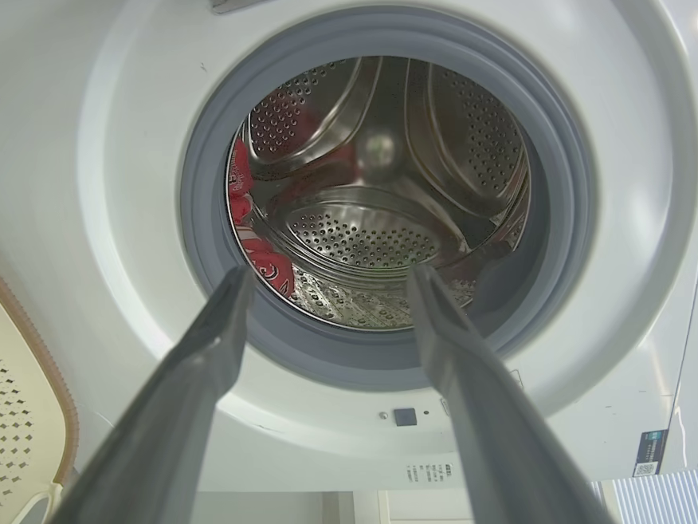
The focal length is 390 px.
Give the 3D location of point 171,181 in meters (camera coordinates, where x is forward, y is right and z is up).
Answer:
(0.333, -0.154, 0.070)

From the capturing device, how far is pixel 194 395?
0.243 feet

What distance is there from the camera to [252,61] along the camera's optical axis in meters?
0.282

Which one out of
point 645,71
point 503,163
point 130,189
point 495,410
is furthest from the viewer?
point 503,163

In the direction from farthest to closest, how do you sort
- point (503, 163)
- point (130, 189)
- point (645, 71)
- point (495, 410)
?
point (503, 163) → point (130, 189) → point (645, 71) → point (495, 410)

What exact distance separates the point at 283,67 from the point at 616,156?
25.3cm

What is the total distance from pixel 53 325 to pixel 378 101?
539 mm

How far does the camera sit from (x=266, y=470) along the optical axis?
1.488 feet

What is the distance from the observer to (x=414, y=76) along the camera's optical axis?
60.4cm

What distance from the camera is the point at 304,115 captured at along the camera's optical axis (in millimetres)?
669

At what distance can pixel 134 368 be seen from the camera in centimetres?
40.6

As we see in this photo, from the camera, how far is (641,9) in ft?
0.777

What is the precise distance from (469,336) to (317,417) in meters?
0.391

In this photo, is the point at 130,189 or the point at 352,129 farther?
the point at 352,129

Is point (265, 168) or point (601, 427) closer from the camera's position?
point (601, 427)

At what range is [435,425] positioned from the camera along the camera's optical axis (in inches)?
16.54

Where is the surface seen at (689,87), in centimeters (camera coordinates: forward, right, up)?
(25.1, 22.3, 11.4)

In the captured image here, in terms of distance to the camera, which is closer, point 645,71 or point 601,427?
point 645,71

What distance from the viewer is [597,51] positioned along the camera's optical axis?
0.259m

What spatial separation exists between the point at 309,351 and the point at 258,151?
17.45 inches

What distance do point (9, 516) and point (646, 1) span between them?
2.106ft

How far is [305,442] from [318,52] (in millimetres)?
379

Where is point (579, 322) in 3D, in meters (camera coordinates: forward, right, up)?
(0.348, 0.202, -0.053)
